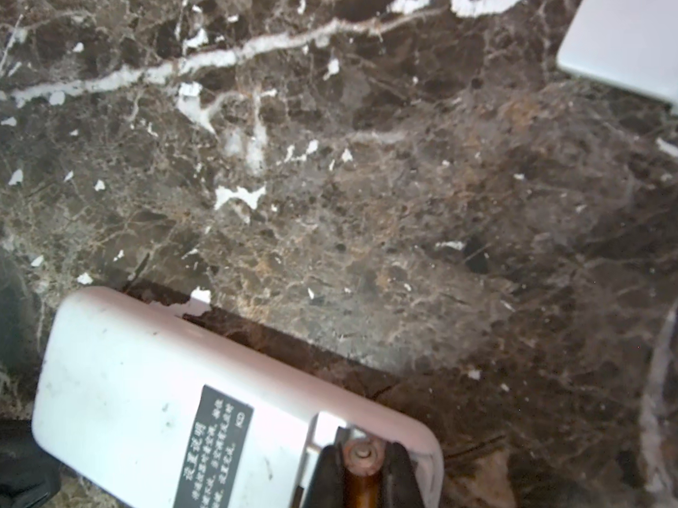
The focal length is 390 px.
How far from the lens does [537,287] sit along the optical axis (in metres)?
0.102

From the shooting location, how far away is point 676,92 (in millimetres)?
87

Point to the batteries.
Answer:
[361, 506]

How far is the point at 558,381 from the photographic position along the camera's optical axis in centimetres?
10.0

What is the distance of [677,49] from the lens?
0.285 feet

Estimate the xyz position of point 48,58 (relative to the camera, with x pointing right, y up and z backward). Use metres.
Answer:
(-0.118, 0.075, -0.164)

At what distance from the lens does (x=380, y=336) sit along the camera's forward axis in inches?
4.58

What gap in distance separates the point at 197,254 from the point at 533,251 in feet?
0.352

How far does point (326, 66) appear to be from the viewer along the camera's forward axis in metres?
0.123

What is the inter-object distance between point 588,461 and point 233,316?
0.359ft

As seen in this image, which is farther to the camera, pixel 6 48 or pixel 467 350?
pixel 6 48

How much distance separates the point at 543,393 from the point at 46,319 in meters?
0.180

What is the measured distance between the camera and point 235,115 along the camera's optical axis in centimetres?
13.4

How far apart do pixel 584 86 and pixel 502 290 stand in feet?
0.181

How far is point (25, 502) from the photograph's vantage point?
137mm

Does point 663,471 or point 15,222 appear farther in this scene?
point 15,222

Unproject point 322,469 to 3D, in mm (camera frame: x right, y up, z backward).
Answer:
(-3, -41, -81)

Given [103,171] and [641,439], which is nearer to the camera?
[641,439]
